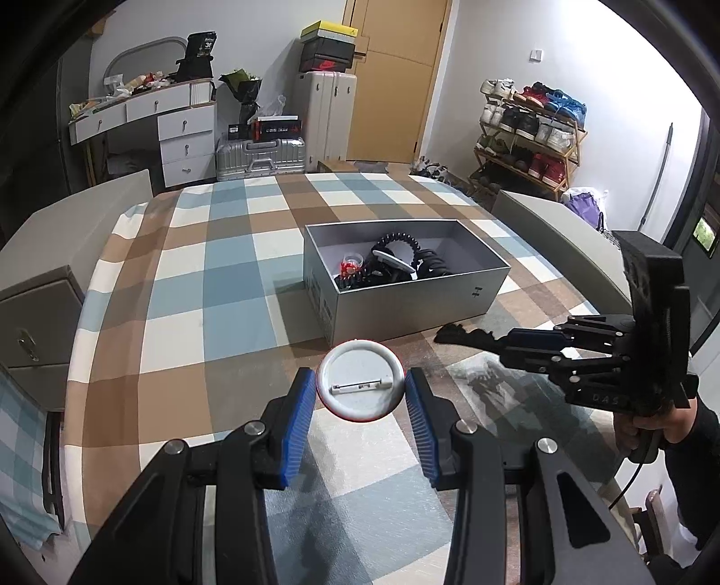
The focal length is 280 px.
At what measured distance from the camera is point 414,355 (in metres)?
0.237

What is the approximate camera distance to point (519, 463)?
0.062 meters

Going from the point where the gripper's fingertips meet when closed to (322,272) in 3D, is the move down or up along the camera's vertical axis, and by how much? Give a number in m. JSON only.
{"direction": "up", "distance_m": 0.061}

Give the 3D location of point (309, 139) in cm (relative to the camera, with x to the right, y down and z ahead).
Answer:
(-30.5, -100.4, 141.8)

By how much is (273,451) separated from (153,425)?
0.511 ft

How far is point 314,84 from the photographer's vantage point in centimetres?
117.4

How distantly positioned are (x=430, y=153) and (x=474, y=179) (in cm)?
87.9

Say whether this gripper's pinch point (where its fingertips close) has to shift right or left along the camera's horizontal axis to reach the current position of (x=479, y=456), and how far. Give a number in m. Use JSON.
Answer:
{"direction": "right", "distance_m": 0.033}

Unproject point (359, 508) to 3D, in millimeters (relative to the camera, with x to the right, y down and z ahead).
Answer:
(0, 126, 140)

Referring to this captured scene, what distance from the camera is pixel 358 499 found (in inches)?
5.70

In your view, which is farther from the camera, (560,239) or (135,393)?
(560,239)

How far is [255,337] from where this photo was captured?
22.5 cm

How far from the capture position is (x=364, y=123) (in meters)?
1.942

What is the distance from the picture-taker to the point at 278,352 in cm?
21.8

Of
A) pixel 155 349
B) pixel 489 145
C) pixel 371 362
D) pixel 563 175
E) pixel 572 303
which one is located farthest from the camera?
pixel 489 145

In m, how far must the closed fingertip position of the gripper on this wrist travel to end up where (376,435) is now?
0.075

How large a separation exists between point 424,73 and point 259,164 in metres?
1.740

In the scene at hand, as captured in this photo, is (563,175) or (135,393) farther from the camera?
(563,175)

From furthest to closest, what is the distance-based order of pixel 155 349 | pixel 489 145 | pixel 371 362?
pixel 489 145, pixel 155 349, pixel 371 362

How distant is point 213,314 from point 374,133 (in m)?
2.357

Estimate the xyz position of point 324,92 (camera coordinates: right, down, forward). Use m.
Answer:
(-0.206, -1.240, 1.232)

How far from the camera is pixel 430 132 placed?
2.158m

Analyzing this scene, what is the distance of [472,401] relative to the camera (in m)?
0.209

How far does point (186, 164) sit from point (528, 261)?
1727 mm

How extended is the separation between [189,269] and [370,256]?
208 millimetres

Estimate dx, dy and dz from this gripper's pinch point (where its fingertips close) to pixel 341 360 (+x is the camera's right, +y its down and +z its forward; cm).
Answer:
(-0.9, -0.9, 0.1)

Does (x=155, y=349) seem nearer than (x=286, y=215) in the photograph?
Yes
